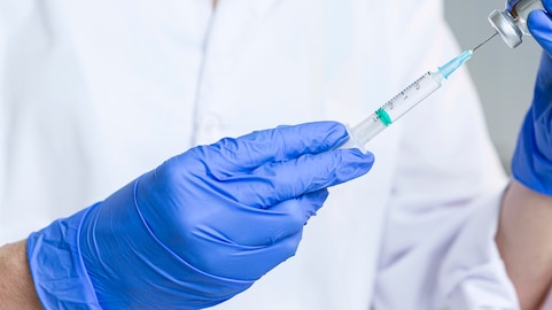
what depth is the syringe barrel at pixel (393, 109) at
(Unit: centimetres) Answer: 85.5 centimetres
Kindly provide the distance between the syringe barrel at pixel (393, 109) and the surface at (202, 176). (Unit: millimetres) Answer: 137 millimetres
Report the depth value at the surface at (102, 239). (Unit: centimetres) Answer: 80.7 centimetres
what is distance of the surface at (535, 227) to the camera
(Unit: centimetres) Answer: 97.3 centimetres
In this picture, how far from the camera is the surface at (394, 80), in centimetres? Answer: 105.6 centimetres
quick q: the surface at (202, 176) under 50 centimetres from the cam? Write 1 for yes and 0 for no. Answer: 0
